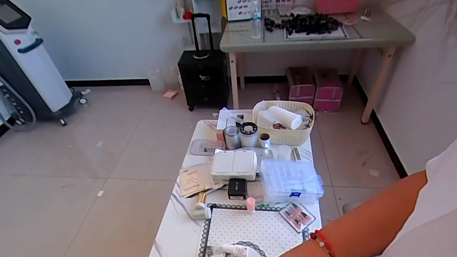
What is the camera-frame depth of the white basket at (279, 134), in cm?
91.1
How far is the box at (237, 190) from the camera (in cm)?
75.4
